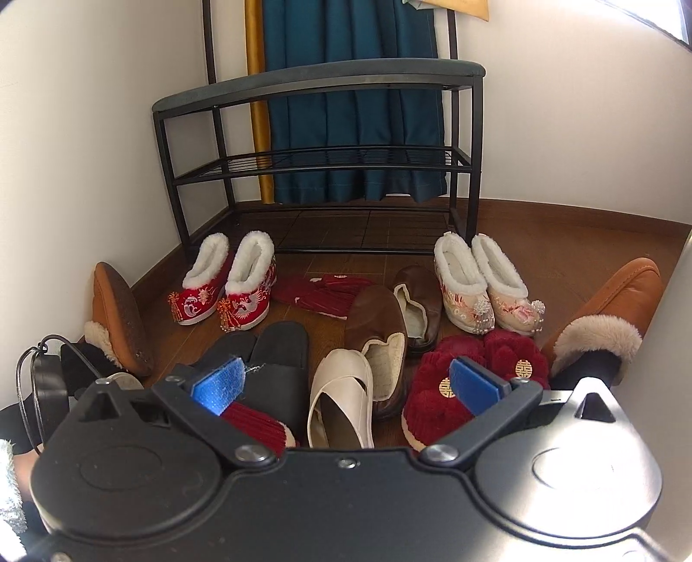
- sensor-to-cream shoe @ (342, 398) distance (meters): 0.37
- point (530, 268) depth estimate (meters): 0.75
- Euclidean point (507, 281)–the cream shoe @ (342, 398) (meters): 0.42
- point (373, 212) → point (530, 268) length (meters): 0.52
- point (202, 347) camera range (meters): 0.58
- point (337, 254) to point (431, 122) dist (meters): 0.51
- nearer of point (507, 281) and point (373, 212): point (507, 281)
